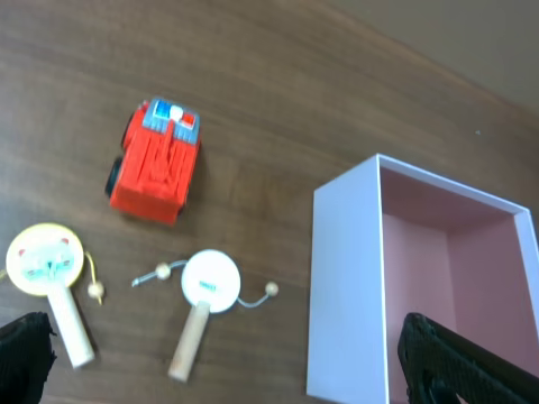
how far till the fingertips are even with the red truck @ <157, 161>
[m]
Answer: 0.162 m in the pointing direction.
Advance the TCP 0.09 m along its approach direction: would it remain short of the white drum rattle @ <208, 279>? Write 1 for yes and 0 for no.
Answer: 1
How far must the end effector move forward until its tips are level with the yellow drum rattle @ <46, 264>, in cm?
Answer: The yellow drum rattle @ <46, 264>: 13.9 cm.
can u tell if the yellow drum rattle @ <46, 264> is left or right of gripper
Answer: Left, that's it.
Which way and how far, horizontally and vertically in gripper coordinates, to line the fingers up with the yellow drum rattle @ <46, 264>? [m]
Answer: Shift 0.127 m to the left and 0.079 m down.
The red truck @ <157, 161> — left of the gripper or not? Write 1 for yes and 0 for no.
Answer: 1
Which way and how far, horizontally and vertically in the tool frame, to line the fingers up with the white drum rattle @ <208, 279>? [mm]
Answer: To center the white drum rattle @ <208, 279> on the tool axis, the gripper moves 15 mm to the left and 115 mm down.
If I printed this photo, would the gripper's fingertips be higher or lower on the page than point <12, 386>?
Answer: The gripper's fingertips are higher in the photo.
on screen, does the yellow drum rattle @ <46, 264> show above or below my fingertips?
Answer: In the 2D image, the yellow drum rattle @ <46, 264> is above the fingertips.
